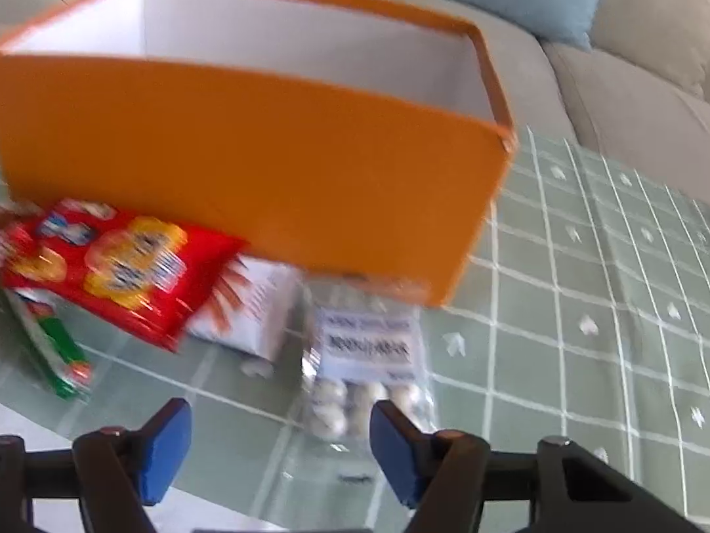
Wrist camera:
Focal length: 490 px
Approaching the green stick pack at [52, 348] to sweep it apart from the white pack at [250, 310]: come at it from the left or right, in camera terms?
Right
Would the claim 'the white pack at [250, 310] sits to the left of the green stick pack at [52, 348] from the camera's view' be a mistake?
Yes
